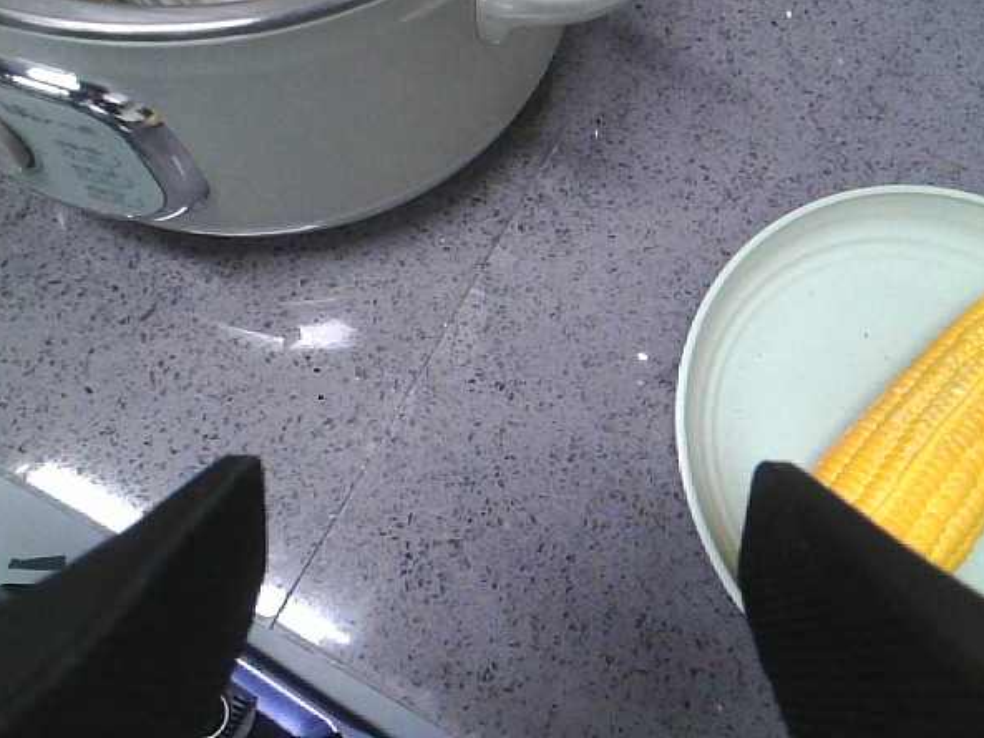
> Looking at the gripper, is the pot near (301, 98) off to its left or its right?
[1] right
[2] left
[2]
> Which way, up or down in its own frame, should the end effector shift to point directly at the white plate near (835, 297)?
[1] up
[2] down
[2]
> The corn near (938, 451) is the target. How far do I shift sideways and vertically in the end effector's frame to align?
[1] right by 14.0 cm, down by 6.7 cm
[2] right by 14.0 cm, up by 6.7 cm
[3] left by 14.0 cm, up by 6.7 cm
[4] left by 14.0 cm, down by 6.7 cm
[1]
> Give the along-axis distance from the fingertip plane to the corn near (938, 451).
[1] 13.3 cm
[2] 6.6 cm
[1]
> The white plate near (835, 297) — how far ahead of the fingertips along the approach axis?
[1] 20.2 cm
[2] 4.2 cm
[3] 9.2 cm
[1]
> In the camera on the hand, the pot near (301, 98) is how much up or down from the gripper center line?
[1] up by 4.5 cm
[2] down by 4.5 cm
[1]
